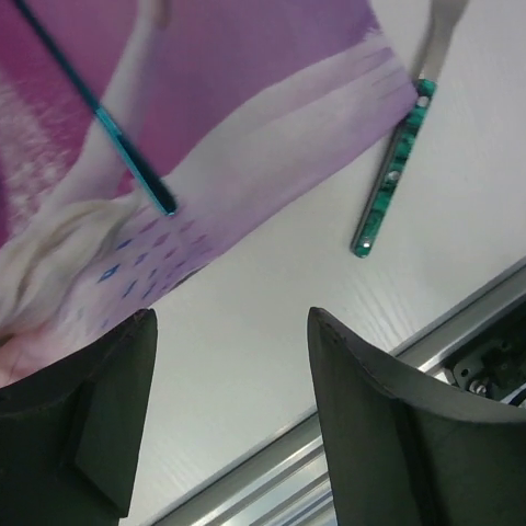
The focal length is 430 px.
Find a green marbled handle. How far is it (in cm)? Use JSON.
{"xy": [409, 128], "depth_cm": 26.4}
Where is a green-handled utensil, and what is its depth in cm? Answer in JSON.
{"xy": [447, 19], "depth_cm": 25.2}
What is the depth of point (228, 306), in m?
0.285
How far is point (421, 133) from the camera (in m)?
0.275
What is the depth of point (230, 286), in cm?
28.0
